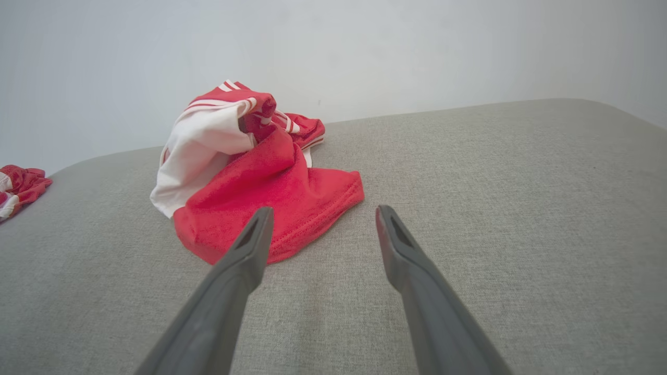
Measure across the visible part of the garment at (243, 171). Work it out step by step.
Physical span ≈ 14.7 cm
Edge pixels: (192, 102), (301, 248)
Span in pixels = √((301 − 192)² + (248 − 102)²) = 182 px
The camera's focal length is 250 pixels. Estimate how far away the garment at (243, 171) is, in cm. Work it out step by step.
Depth = focal length × physical span ÷ span in pixels = 250 × 14.7 ÷ 182 = 20.2 cm
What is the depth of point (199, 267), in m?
0.21
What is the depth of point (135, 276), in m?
0.21
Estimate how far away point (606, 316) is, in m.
0.14
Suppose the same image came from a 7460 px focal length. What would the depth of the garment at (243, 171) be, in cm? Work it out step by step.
Depth = focal length × physical span ÷ span in pixels = 7460 × 14.7 ÷ 182 = 602.5 cm
